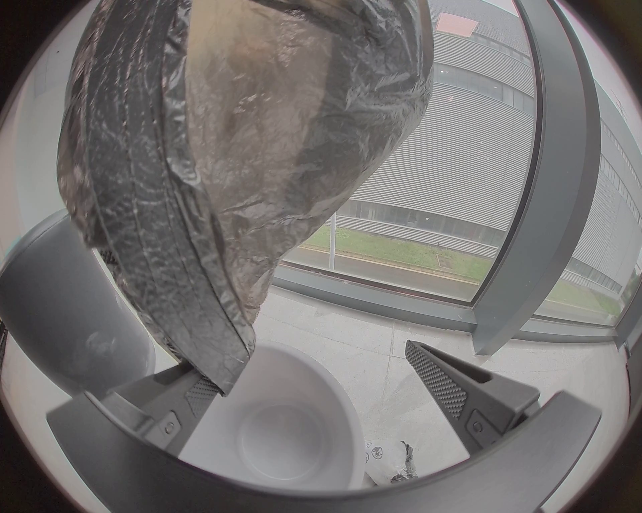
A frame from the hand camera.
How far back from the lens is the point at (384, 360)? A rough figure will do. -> 387 millimeters.
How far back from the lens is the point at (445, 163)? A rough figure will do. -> 317 millimeters.
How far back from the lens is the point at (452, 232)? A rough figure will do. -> 388 millimeters.
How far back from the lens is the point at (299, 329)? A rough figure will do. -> 472 millimeters.
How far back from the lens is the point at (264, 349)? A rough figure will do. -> 190 millimeters.
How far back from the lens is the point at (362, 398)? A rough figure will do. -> 313 millimeters.
